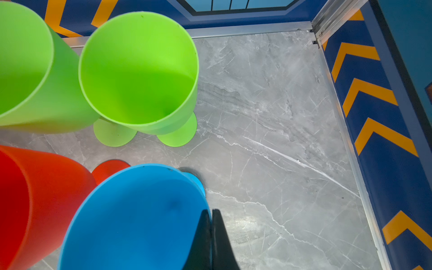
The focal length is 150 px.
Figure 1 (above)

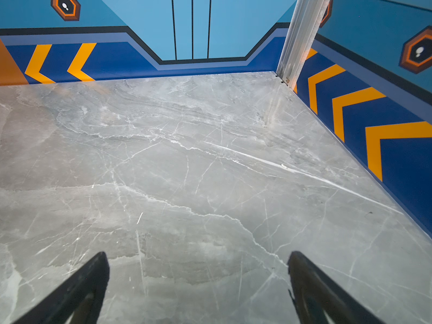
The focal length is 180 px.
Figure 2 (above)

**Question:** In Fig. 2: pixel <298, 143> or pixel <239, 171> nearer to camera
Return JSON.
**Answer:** {"answer": "pixel <239, 171>"}

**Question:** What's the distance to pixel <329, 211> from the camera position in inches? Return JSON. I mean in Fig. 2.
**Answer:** {"answer_in": 8.2}

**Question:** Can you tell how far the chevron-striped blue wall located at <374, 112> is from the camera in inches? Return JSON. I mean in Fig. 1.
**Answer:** {"answer_in": 11.6}

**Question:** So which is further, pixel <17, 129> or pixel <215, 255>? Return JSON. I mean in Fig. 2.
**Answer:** {"answer": "pixel <17, 129>"}

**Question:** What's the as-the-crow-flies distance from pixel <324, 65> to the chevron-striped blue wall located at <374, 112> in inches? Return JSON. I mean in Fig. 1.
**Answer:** {"answer_in": 5.7}

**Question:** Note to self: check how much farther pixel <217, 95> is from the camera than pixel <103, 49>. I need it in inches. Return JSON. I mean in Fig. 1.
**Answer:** {"answer_in": 6.6}

